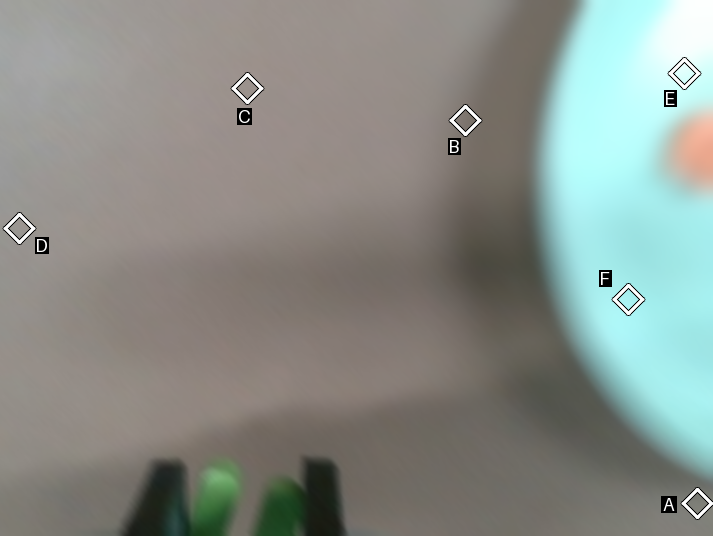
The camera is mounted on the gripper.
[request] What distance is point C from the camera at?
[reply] 0.205 meters
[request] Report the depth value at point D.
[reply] 0.196 meters
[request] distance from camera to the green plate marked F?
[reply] 0.229 meters
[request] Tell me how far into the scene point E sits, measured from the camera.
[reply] 0.227 meters
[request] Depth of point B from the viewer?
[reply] 0.220 meters
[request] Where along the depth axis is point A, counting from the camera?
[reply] 0.254 meters
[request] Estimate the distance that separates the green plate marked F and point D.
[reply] 0.182 meters
